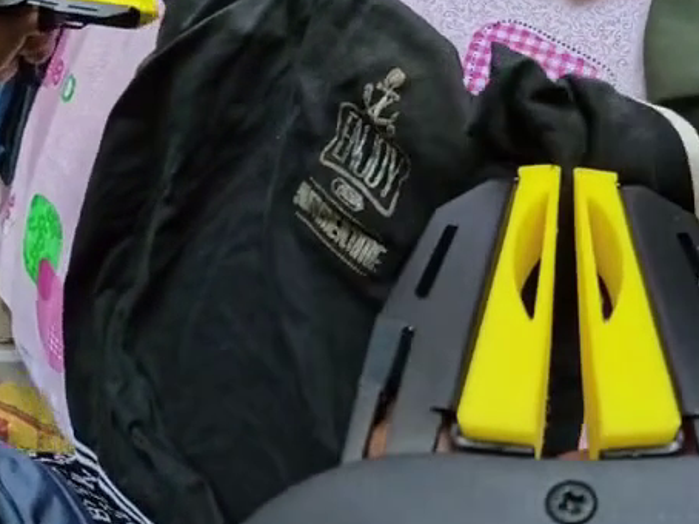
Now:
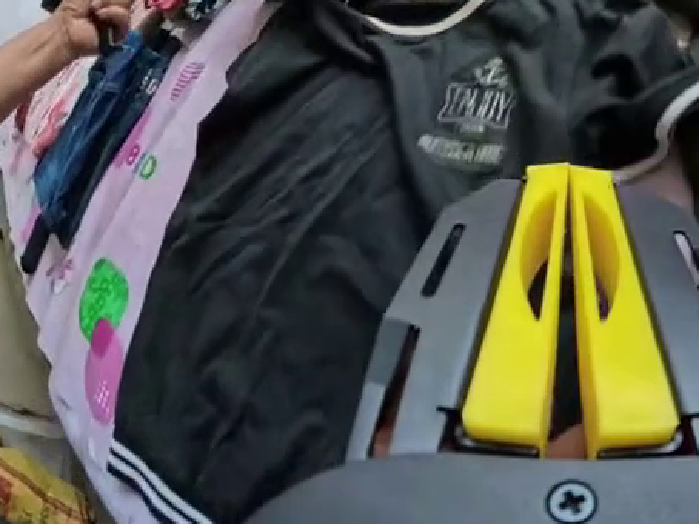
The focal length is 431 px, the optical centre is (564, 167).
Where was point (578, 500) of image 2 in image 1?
on the gripper
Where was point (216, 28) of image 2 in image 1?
out of view
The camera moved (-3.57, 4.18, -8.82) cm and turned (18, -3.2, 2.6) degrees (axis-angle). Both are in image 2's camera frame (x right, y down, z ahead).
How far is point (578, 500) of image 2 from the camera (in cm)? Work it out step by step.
Same point in image 1: it moves with the camera, so can't triangulate
Depth by eye ≈ 4.7 cm
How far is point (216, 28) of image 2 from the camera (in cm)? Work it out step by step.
Same point in image 1: out of view, so can't triangulate
Depth by eye ≈ 70.7 cm
